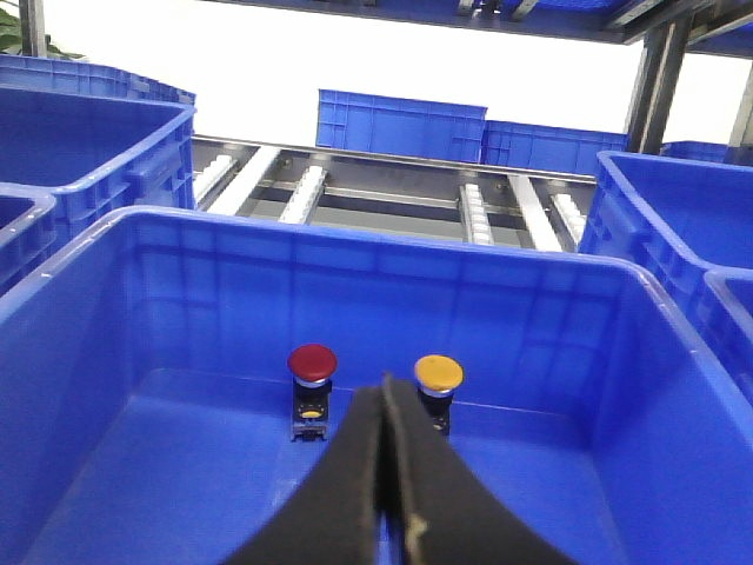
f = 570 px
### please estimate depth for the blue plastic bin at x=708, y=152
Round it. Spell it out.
forty-seven inches

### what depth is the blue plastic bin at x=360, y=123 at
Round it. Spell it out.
fifty inches

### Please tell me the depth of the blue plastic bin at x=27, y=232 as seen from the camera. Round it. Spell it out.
sixteen inches

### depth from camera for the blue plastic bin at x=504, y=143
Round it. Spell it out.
fifty-eight inches

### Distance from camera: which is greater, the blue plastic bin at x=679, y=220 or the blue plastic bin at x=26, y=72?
the blue plastic bin at x=26, y=72

